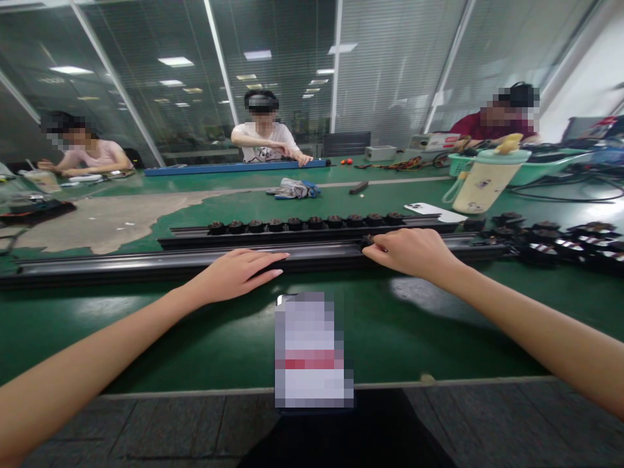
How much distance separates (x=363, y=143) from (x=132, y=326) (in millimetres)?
2443

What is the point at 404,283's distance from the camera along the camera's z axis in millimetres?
342

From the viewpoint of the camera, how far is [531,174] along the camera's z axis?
779 mm

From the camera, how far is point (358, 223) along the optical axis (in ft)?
1.468

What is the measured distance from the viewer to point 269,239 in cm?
42.4

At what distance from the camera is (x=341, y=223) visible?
17.64 inches

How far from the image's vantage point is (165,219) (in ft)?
1.904

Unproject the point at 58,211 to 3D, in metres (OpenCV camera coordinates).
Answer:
(-0.867, -0.104, 0.611)

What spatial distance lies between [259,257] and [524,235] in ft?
1.726

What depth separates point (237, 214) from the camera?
610 mm

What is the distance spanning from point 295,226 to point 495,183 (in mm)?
473

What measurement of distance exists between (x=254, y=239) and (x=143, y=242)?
0.297 metres

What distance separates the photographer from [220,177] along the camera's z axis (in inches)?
51.19

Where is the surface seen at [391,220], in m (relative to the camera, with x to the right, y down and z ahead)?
(0.168, -0.037, 0.461)

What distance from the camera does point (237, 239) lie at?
0.417 metres

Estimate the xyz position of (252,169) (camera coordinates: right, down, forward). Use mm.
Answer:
(-366, -523, 1237)

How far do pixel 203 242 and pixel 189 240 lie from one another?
29 mm
